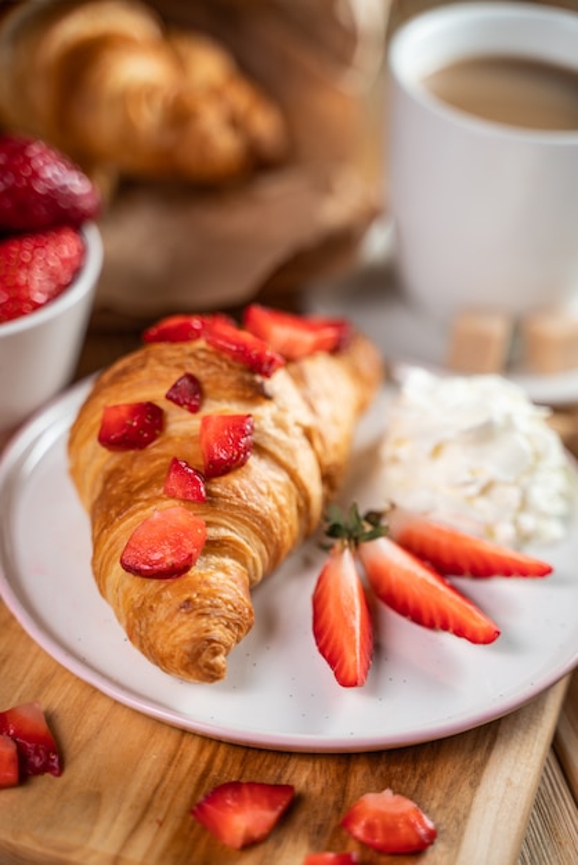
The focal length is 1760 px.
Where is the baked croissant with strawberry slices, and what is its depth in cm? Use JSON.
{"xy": [213, 470], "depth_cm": 51.1}
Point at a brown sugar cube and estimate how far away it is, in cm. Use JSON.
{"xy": [480, 341], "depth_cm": 64.8}
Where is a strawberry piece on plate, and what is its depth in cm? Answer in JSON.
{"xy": [459, 549], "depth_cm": 53.9}
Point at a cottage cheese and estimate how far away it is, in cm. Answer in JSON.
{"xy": [477, 459], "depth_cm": 55.8}
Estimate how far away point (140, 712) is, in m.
0.490
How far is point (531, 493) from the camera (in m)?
0.555
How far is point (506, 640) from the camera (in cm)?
51.7
